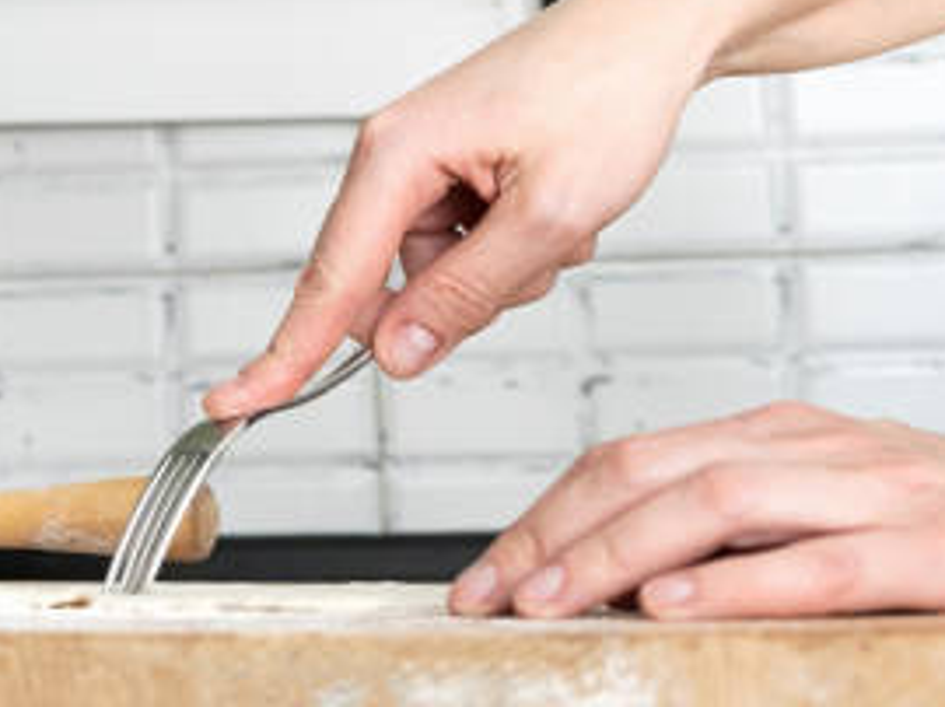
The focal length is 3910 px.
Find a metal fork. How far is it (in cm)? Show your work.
Pixel: (190, 481)
Edges: (106, 568), (365, 348)
Size in pixels = sqrt((365 - 106)**2 + (568 - 348)**2) = 340 px
True size ~ 12.5 cm
Distance = focal length * true size / size in pixels = 3910 * 12.5 / 340 = 143.8 cm
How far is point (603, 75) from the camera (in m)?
1.409
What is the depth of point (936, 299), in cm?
239.5
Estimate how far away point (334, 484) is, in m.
2.403
